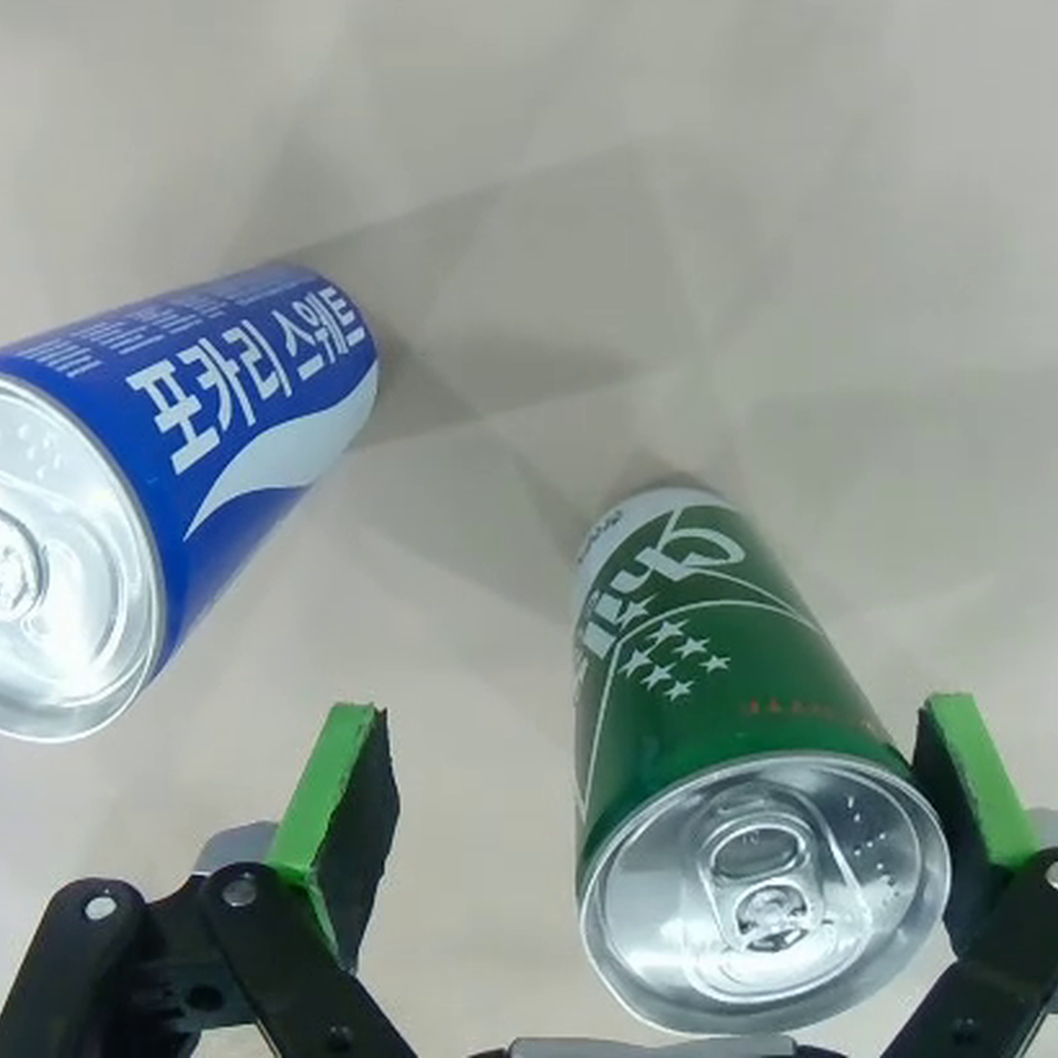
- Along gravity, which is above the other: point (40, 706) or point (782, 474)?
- Point (40, 706)
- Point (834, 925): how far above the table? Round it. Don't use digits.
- Five inches
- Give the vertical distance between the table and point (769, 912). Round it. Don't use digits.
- Five inches
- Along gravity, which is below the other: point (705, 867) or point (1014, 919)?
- Point (705, 867)
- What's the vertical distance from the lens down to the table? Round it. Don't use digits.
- Nine inches
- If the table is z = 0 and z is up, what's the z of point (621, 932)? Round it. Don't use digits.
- Five inches
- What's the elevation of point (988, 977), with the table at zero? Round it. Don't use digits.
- Seven inches
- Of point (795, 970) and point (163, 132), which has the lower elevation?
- Point (163, 132)
